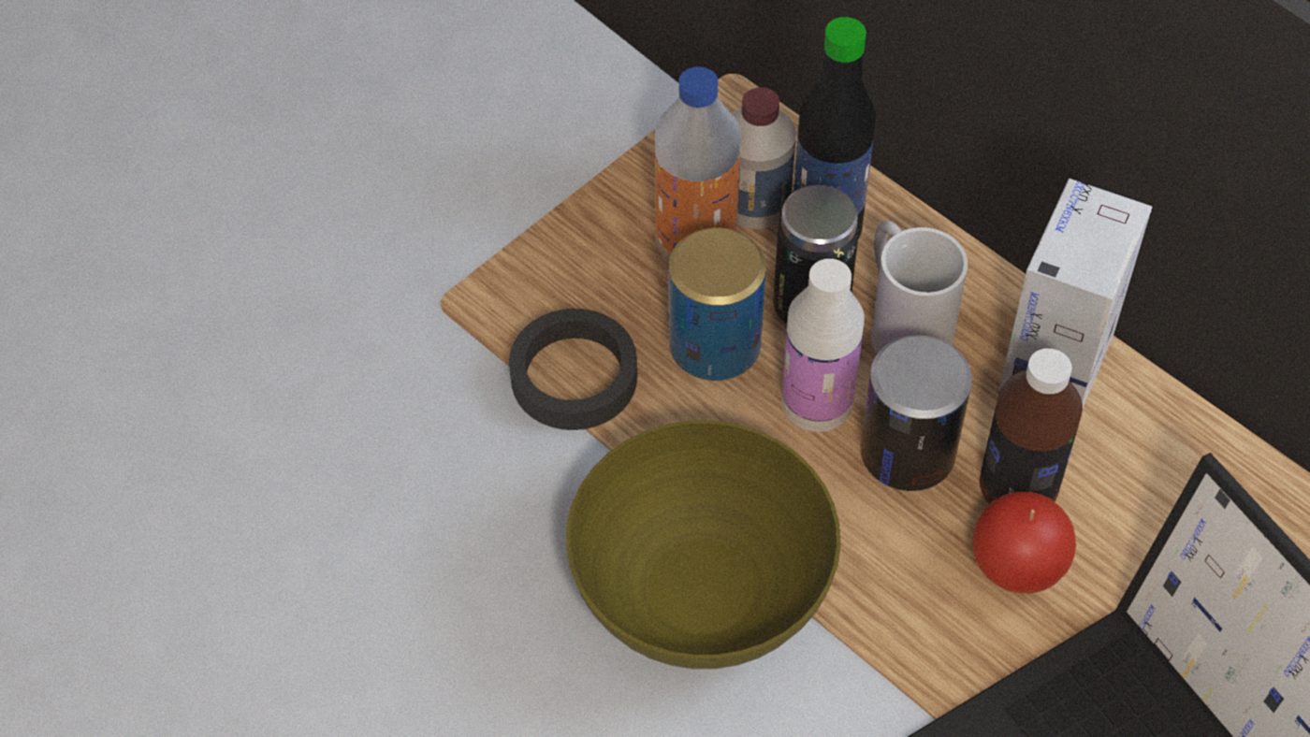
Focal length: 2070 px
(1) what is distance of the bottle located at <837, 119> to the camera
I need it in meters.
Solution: about 1.59m
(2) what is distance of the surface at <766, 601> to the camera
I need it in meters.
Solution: about 1.52m
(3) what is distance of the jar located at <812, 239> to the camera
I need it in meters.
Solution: about 1.57m
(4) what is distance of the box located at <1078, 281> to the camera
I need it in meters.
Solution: about 1.49m
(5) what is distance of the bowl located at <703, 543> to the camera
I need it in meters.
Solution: about 1.56m
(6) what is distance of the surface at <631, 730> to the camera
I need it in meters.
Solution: about 1.48m
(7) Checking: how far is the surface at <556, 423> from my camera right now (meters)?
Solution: about 1.61m
